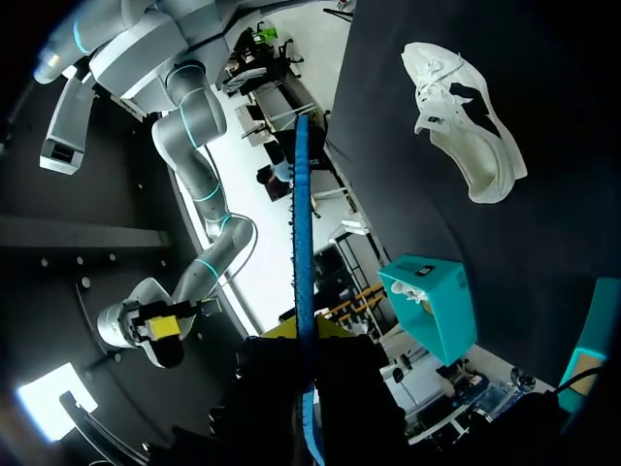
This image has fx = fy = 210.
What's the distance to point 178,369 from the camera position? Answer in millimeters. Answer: Maybe 1821 millimeters.
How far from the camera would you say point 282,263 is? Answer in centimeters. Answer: Roughly 325.1 centimeters.
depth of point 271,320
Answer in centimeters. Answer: The camera is 326.7 centimeters from point 271,320.
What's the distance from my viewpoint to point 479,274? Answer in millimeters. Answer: 367 millimeters, roughly.
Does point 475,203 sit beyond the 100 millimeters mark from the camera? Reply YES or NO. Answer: YES
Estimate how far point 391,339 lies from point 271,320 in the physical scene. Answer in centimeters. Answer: approx 197.5 centimeters
